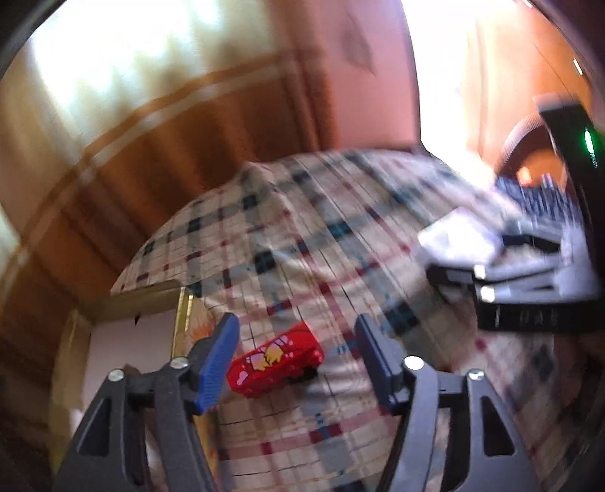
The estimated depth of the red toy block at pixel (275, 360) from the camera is 0.127 metres.
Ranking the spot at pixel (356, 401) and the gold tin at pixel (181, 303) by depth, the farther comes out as the gold tin at pixel (181, 303).
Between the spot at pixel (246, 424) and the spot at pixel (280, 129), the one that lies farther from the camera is the spot at pixel (280, 129).
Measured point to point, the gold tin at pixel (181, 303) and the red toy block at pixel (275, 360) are 0.078 metres apart.
